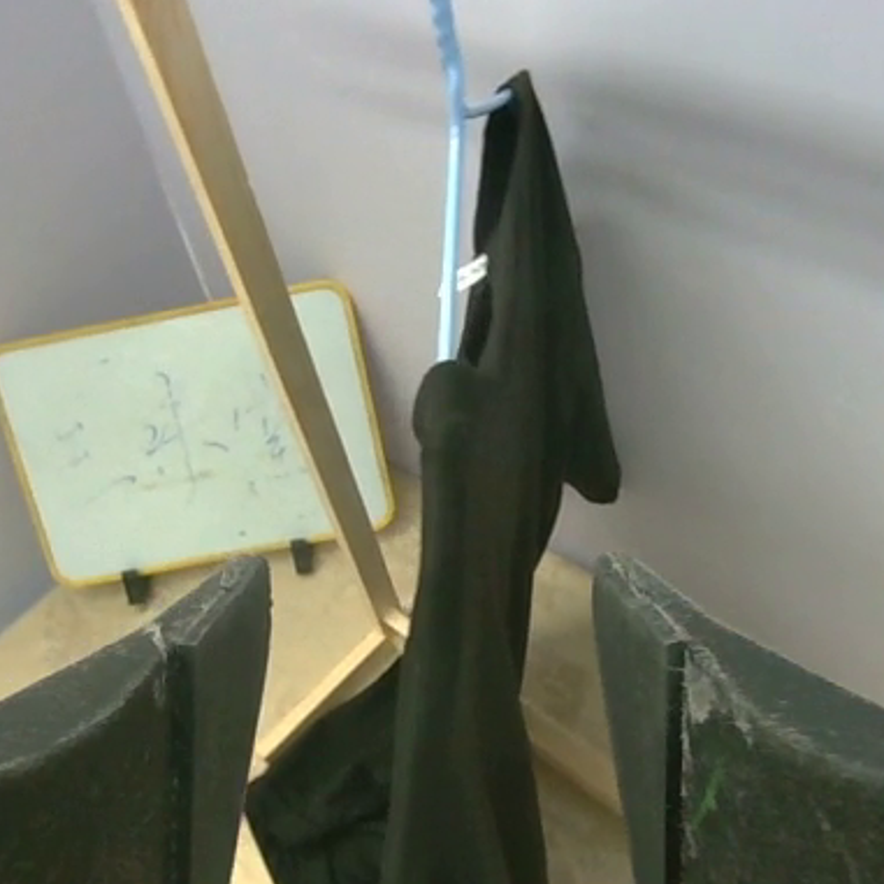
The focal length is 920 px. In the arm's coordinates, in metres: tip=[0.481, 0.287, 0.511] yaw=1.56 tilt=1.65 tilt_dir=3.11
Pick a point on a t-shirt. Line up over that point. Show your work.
T-shirt: pixel (400, 817)
Spot straight below the gripper: (486, 787)
Gap right in the picture ≈ -0.020 m
Gap up in the picture ≈ -0.007 m
Picture right, in the arm's axes = (cos(yaw), sin(yaw)) = (cos(1.56), sin(1.56)) = (0.011, 1.000)
Picture up, in the arm's axes = (-sin(yaw), cos(yaw)) = (-1.000, 0.011)
Move = gap right × picture right + gap up × picture up = -0.020 × (0.011, 1.000) + (-0.007) × (-1.000, 0.011) = (0.007, -0.020) m
New position = tip + move = (0.481, 0.287) + (0.007, -0.020) = (0.488, 0.267) m
Length of the move = √(0.007² + (-0.020)²) = 0.021 m
Lined up to begin with (within 0.02 m)? 0.021 ≥ 0.02, so no
